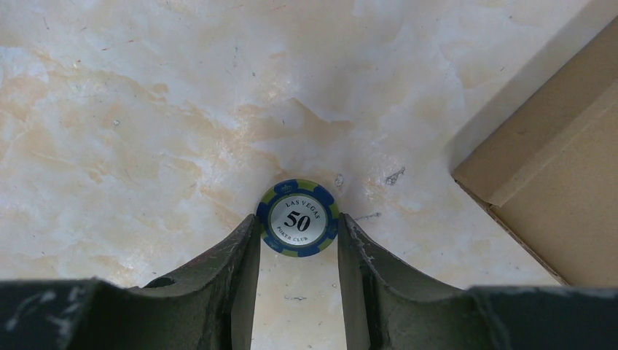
Work out how far left or right the box at (541,208) is from the claw.
0.114 meters right

What's the depth to the poker chip at (296,207)?
about 0.144 meters

